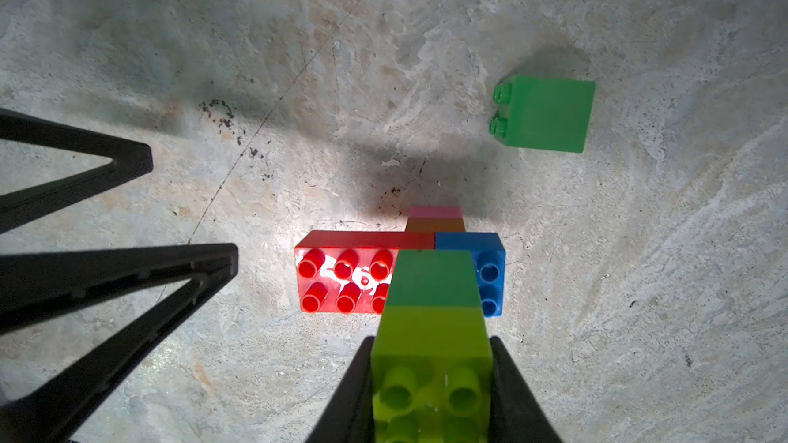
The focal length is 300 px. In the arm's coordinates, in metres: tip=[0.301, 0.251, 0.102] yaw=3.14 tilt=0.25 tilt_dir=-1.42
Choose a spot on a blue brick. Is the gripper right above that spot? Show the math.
Blue brick: at (484, 245)
Where the gripper would land: (427, 353)
Error right in the image: about 0.024 m
Error up in the image: about 0.016 m
Image right, in the arm's axes = (cos(yaw), sin(yaw)) = (cos(3.14), sin(3.14)) = (-1.000, 0.002)
Image up, in the arm's axes = (-sin(yaw), cos(yaw)) = (-0.002, -1.000)
Move = error right * image right + error up * image up = 0.024 * (-1.000, 0.002) + 0.016 * (-0.002, -1.000) = (-0.024, -0.016) m
Target = tip + move = (0.301, 0.251) + (-0.024, -0.016) = (0.277, 0.235) m
Distance to move = sqrt((-0.024)^2 + (-0.016)^2) = 0.029 m
Lined up (within 0.02 m)? 0.029 >= 0.02, so no
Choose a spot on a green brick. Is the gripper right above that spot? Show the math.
Green brick: at (542, 116)
Where the gripper would land: (427, 353)
Error right in the image: about 0.053 m
Error up in the image: about 0.069 m
Image right, in the arm's axes = (cos(yaw), sin(yaw)) = (cos(3.14), sin(3.14)) = (-1.000, 0.002)
Image up, in the arm's axes = (-sin(yaw), cos(yaw)) = (-0.002, -1.000)
Move = error right * image right + error up * image up = 0.053 * (-1.000, 0.002) + 0.069 * (-0.002, -1.000) = (-0.053, -0.069) m
Target = tip + move = (0.301, 0.251) + (-0.053, -0.069) = (0.248, 0.182) m
Distance to move = sqrt((-0.053)^2 + (-0.069)^2) = 0.087 m
Lined up (within 0.02 m)? 0.087 >= 0.02, so no
